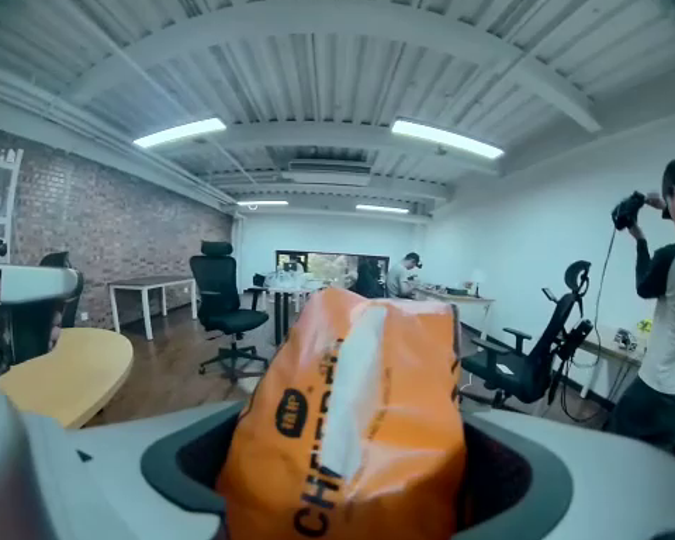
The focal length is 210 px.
Would the spot at (484, 196) be more than 5 meters from the camera in this shot?
(A) Yes
(B) No
-> B
i need the depth for the spot at (449, 194)
(A) 9.03 meters
(B) 4.40 meters
-> B
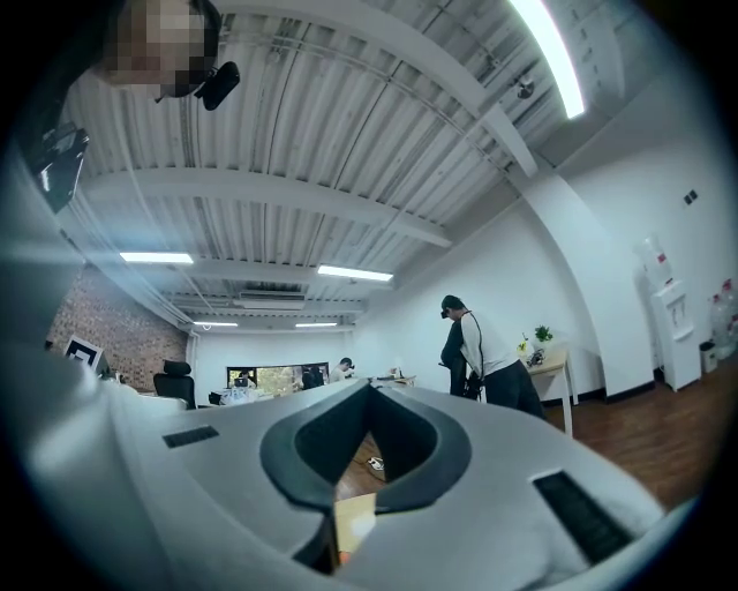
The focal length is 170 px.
Would the spot at (507, 163) be more than 0.9 meters from the camera in this shot?
(A) Yes
(B) No
-> A
i need the depth for the spot at (502, 318)
(A) 2.01 meters
(B) 4.04 meters
(C) 16.26 meters
(D) 8.11 meters
-> A
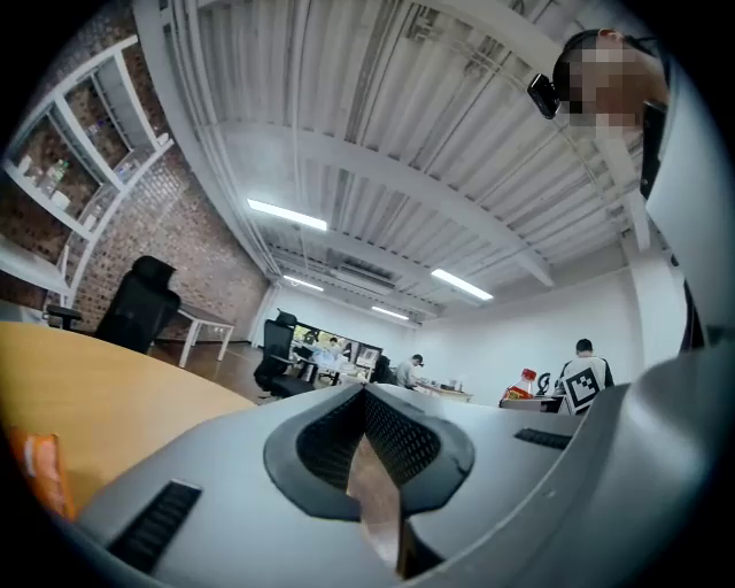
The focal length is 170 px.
Would the spot at (427, 152) be more than 0.6 meters from the camera in this shot?
(A) Yes
(B) No
-> A
i need the depth for the spot at (349, 253)
(A) 4.86 meters
(B) 3.08 meters
(C) 7.66 meters
(D) 1.95 meters
-> B
